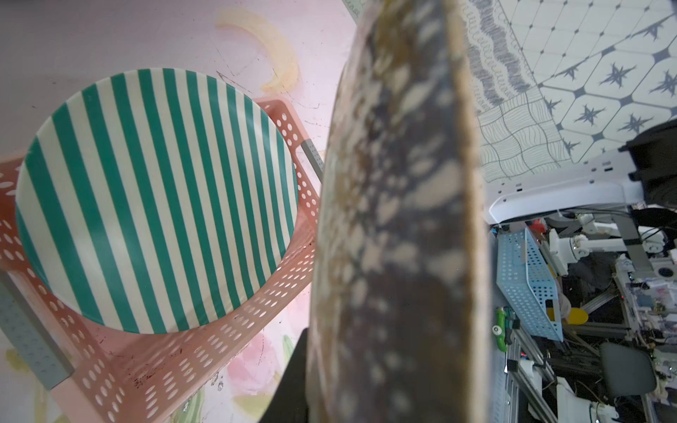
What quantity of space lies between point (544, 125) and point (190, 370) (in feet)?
2.72

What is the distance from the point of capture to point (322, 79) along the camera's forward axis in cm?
47.6

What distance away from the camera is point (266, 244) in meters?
0.32

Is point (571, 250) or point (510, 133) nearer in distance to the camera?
point (510, 133)

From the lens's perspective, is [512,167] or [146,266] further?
[512,167]

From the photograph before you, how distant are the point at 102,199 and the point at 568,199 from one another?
0.60 meters

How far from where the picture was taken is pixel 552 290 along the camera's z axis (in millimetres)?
812

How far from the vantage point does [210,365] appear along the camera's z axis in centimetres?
20.5

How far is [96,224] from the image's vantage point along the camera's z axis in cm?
19.2

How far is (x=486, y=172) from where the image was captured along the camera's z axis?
74.0cm

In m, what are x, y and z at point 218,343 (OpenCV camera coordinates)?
(-0.113, 0.125, 0.231)

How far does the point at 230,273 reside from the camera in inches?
11.24

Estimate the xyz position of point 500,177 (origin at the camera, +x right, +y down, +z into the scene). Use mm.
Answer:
(509, -82, 727)

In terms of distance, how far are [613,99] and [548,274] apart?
1.805ft

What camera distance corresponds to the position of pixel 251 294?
0.30 metres

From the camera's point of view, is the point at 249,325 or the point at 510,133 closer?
the point at 249,325

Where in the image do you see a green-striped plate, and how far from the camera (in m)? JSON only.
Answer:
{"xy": [154, 198], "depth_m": 0.220}

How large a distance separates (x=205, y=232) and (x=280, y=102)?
0.18 metres

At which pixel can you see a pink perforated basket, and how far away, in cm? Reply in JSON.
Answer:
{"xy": [220, 330], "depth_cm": 25.4}
